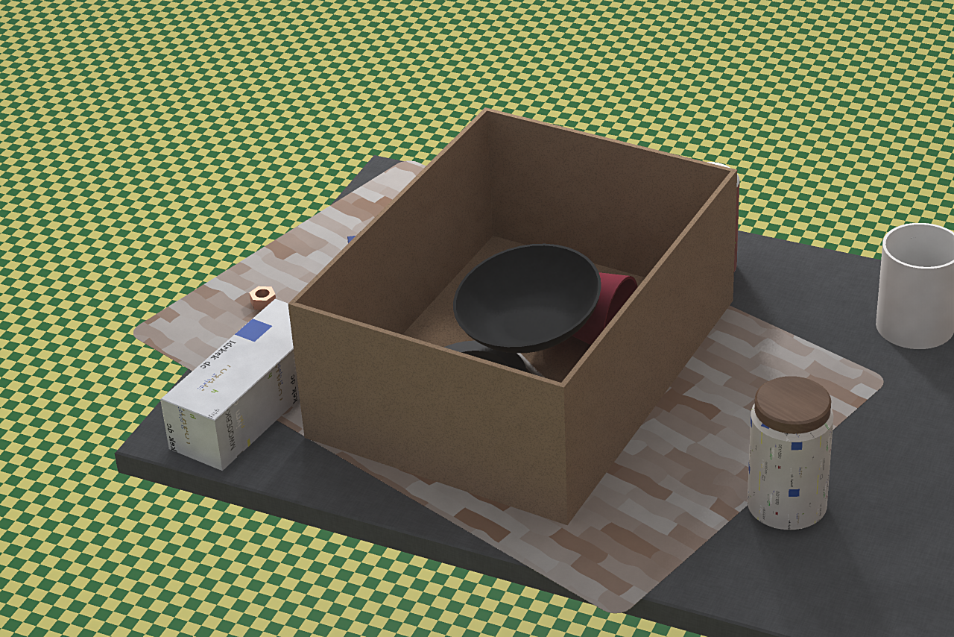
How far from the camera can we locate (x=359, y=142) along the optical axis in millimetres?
3851

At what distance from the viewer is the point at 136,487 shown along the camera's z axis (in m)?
3.12

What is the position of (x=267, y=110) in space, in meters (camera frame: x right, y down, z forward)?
(-0.391, -0.389, 3.955)

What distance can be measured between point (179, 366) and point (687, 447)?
140.7 centimetres

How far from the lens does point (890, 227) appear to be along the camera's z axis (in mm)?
3559

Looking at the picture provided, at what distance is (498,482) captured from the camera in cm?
204.4

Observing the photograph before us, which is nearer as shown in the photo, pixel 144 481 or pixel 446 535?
pixel 446 535

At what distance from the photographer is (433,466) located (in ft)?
6.82

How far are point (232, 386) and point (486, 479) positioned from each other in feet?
0.91

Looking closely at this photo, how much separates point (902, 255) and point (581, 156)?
0.36m

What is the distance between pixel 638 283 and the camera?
2334 mm

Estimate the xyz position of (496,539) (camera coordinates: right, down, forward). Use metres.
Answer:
(0.018, 0.211, 2.018)

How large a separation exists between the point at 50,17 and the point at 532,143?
2219mm

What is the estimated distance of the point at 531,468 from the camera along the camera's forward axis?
201.0cm

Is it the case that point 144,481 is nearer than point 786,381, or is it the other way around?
point 786,381

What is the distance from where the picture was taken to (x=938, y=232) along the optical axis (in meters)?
2.22

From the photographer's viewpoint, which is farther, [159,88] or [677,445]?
[159,88]
